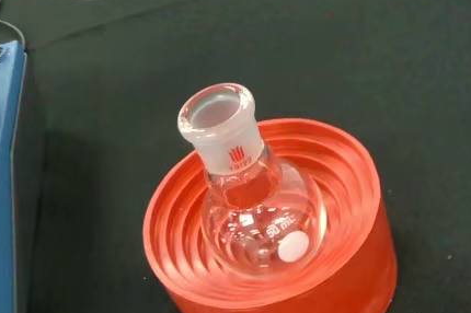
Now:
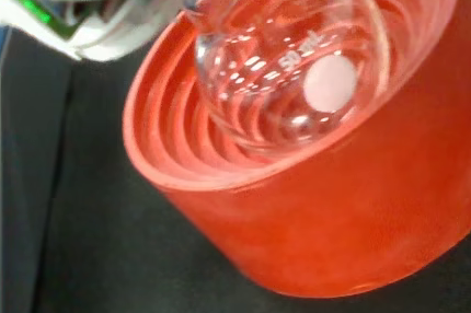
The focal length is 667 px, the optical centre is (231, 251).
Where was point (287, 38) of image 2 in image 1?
[271, 217]
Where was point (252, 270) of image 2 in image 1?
out of view
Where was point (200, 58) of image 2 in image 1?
[211, 213]
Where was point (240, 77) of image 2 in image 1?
[235, 229]
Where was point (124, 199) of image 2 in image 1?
[102, 268]
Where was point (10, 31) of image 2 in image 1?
[17, 116]
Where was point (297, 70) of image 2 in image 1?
[274, 234]
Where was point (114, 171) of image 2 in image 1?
[91, 241]
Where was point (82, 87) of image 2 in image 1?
[56, 156]
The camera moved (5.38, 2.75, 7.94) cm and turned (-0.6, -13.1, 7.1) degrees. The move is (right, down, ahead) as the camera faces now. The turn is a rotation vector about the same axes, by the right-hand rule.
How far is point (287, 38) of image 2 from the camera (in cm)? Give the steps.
In image 1: (271, 217)
Lens distortion: small
Without the rotation = (271, 217) rotated by (0.6, 13.1, -7.1) degrees = (423, 194)
Parallax in y = 194 − 38 = 156 px
Pixels from centre = 194 − 251 = -57 px
Depth = (focal length × move down − pixels from centre × move ahead) / parallax = (667 × 2.75 − (-57) × 7.94) / 156 = (1834.25 − (-452.58)) / 156 = 2286.83 / 156 = 14.7 cm
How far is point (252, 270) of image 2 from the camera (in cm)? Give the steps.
In image 1: out of view, so can't triangulate
Estimated depth ≈ 18.0 cm
